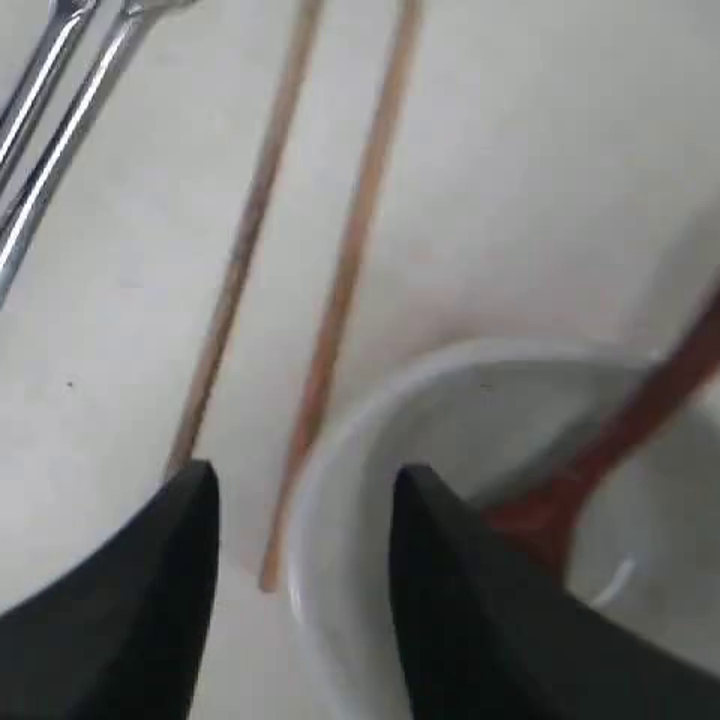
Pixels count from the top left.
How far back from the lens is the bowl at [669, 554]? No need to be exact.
22 centimeters
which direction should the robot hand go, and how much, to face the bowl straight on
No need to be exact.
Right 11 centimeters, down 6 centimeters
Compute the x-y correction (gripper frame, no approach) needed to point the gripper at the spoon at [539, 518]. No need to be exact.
Right 7 centimeters, down 4 centimeters
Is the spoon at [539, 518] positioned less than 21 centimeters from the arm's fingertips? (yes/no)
Yes
